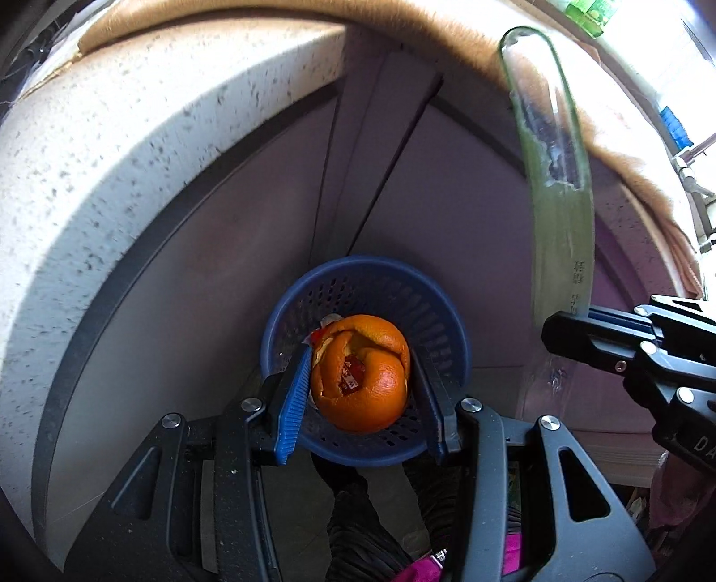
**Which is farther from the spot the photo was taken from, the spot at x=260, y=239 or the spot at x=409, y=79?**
spot at x=260, y=239

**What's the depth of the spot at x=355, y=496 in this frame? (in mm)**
543

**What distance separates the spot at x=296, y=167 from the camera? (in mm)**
188

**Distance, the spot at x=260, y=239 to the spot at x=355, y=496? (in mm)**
658

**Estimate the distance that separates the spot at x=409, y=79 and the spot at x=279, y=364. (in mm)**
321

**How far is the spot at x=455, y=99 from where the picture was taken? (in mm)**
155

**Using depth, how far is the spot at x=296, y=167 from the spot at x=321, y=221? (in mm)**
168

